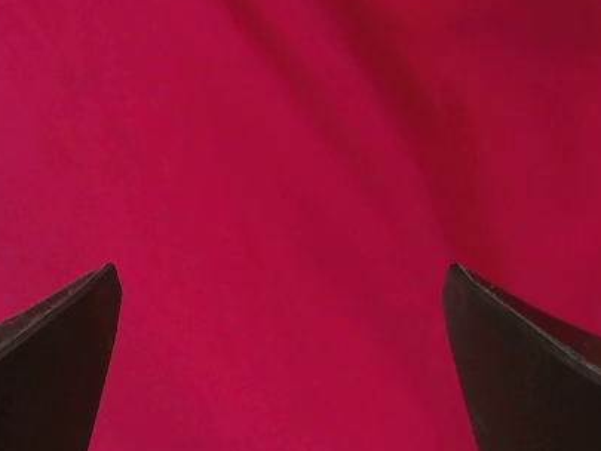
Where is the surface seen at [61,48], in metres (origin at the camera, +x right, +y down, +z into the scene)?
(-0.157, -0.116, 0.370)

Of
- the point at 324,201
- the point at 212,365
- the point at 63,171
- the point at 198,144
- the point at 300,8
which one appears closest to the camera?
the point at 300,8

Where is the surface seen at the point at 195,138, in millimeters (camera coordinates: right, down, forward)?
(-61, -50, 331)

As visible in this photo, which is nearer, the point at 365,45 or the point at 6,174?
the point at 365,45

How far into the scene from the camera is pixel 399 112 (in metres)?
0.268

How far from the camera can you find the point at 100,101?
1.191 feet

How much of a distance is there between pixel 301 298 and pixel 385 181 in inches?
3.25

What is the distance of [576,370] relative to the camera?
0.084 metres

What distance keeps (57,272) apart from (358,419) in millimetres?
246

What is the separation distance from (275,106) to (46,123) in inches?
7.37

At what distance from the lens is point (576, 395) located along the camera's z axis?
84mm

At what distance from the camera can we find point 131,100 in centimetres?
34.9

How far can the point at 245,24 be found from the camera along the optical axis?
297 mm

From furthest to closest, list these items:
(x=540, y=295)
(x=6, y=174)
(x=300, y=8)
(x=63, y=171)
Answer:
1. (x=6, y=174)
2. (x=63, y=171)
3. (x=300, y=8)
4. (x=540, y=295)

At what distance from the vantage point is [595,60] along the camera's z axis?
226mm

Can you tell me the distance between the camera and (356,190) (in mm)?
289

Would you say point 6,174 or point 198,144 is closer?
point 198,144

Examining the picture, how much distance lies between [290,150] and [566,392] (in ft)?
0.751

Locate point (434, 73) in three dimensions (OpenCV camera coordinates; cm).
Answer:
(5.9, -6.8, 25.7)

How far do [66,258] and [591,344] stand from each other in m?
0.388

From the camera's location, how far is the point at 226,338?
0.353 metres

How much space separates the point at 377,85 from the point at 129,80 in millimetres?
161

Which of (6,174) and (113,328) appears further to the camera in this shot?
(6,174)
